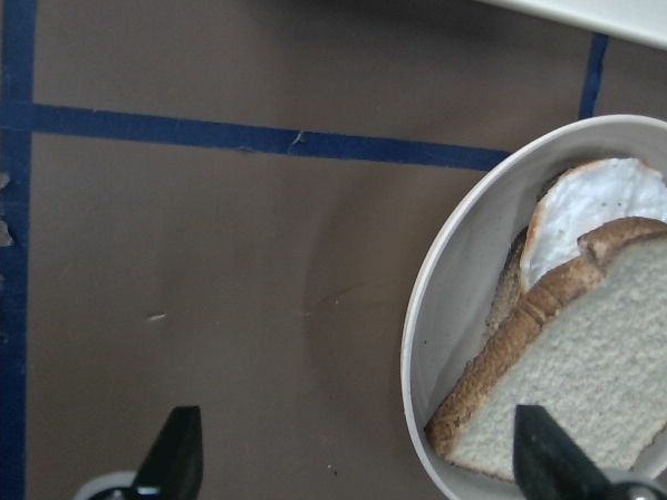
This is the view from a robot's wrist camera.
In the pointing direction, the distance still to close between the jaws and the bread at (590, 377) is 2.7 inches.
Compared with the jaws, the bread at (590, 377) is off to the right.
